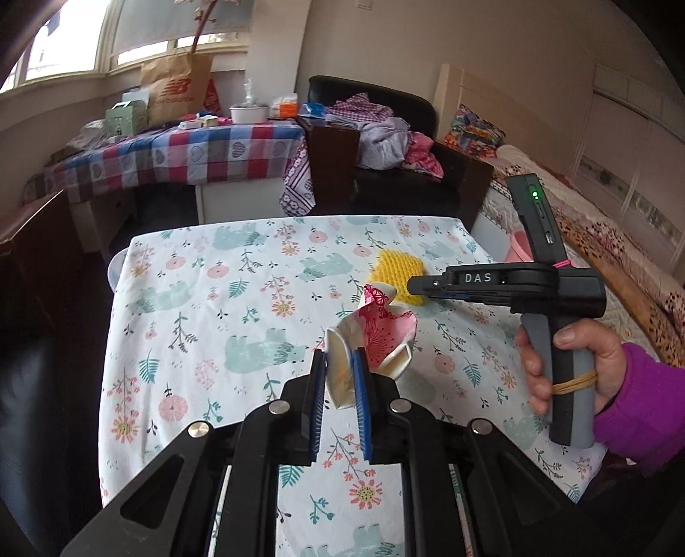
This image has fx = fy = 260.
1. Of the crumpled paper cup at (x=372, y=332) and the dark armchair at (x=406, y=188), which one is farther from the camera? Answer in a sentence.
The dark armchair sits farther back.
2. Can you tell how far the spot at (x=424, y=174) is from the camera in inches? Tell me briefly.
Roughly 46.1 inches from the viewpoint.
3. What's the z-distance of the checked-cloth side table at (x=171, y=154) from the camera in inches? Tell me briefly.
Roughly 27.1 inches from the viewpoint.
